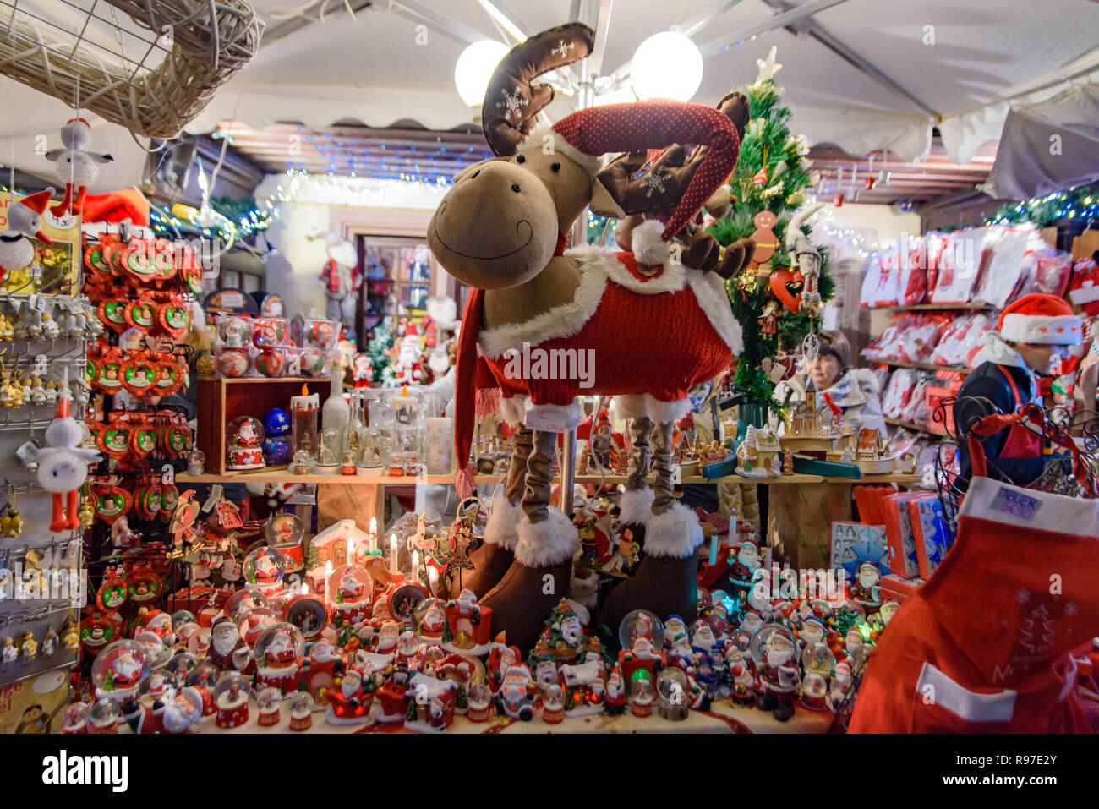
How long does the snowman ornament near column 75, row 165 measure from end to end? Use feet. Answer: 0.5 ft
how wide the snowman ornament near column 75, row 165 is? Use feet. Answer: 0.4 ft
In this image, is the white plush figure near column 64, row 466 narrower than 0.5 ft? Answer: Yes
Depth to the man wearing santa hat near column 1015, row 381, please. Use feet. Answer: 5.9 ft
Can u tell how long the white plush figure near column 64, row 466 is
Use feet. Answer: 0.7 ft
